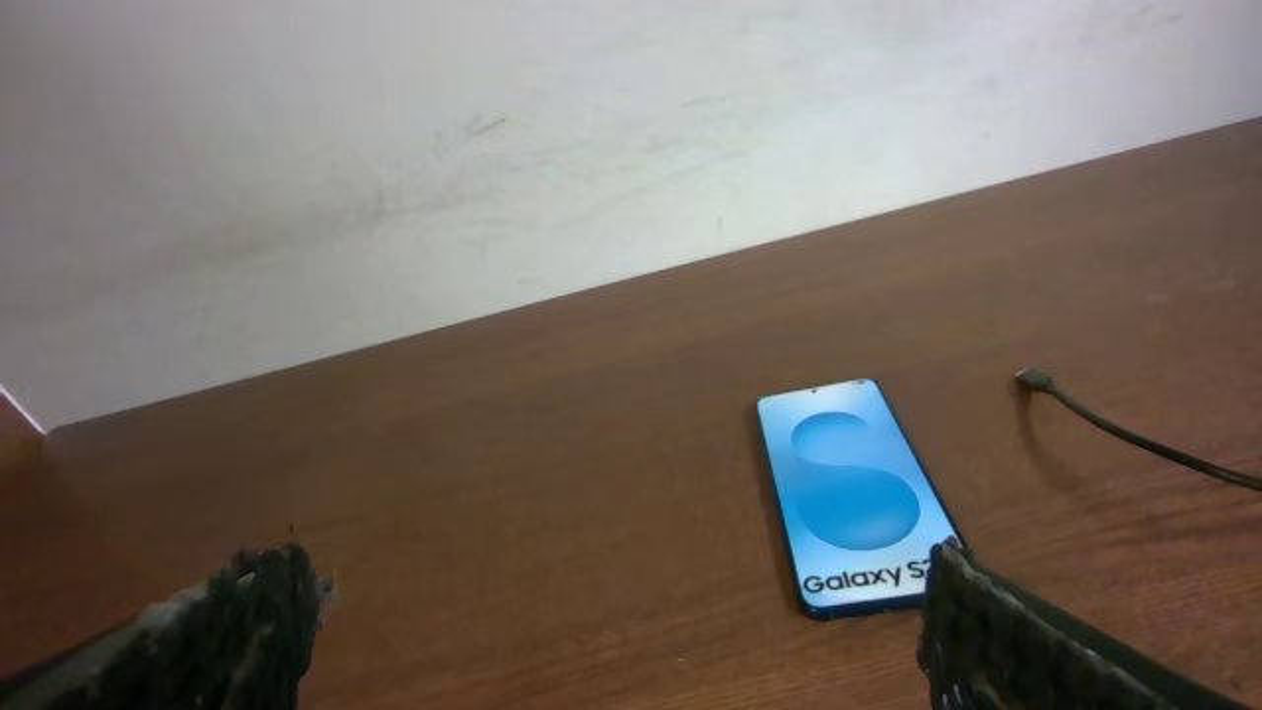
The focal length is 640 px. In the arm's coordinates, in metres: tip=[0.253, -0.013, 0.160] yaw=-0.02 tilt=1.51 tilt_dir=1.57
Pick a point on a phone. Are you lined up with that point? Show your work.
Phone: at (864, 515)
Spot straight below the gripper: below the picture
Error right in the picture: about 0.074 m
Error up in the picture: about 0.164 m
Picture right, in the arm's axes = (cos(yaw), sin(yaw)) = (cos(-0.02), sin(-0.02)) = (1.000, -0.020)
Picture up, in the arm's axes = (-sin(yaw), cos(yaw)) = (0.020, 1.000)
Move = error right * picture right + error up * picture up = 0.074 * (1.000, -0.020) + 0.164 * (0.020, 1.000) = (0.077, 0.163) m
Target = tip + move = (0.253, -0.013) + (0.077, 0.163) = (0.330, 0.150) m
Length of the move = sqrt(0.077^2 + 0.163^2) = 0.180 m
Lined up (within 0.02 m)? 0.180 >= 0.02, so no
